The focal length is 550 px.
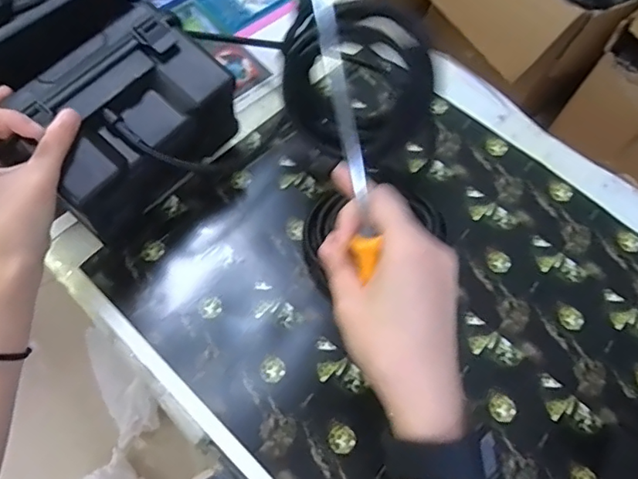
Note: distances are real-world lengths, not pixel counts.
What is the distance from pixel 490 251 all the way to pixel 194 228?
0.262m

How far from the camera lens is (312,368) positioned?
1.417ft

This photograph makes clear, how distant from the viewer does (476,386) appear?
43.7 centimetres

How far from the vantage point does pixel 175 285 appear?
1.478 feet

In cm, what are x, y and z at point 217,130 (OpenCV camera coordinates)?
(-8.8, -9.5, 47.1)

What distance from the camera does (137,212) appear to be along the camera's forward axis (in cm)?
45.4

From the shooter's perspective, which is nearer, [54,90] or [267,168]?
[54,90]

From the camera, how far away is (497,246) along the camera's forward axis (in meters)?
0.496

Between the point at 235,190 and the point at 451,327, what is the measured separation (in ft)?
0.866

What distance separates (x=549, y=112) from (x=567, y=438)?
45.27 inches

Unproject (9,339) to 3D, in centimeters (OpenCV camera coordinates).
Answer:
(-21.9, 7.1, 37.8)

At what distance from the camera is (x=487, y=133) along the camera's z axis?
0.554 m

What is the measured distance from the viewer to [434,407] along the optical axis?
0.281 m

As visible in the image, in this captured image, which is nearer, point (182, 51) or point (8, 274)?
point (8, 274)

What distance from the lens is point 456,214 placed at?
50.9 cm

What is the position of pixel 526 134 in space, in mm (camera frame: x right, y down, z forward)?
(209, -107, 565)

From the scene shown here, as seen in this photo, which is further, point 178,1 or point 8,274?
point 178,1

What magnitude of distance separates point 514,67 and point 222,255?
1.025 metres

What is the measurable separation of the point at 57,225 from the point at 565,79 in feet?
4.027

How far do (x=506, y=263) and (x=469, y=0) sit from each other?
1.003m

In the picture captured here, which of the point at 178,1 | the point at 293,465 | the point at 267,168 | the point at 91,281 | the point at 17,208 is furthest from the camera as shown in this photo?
the point at 178,1

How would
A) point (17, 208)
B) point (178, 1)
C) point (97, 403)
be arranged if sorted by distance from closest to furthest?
1. point (17, 208)
2. point (178, 1)
3. point (97, 403)

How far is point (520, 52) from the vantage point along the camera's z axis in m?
1.236
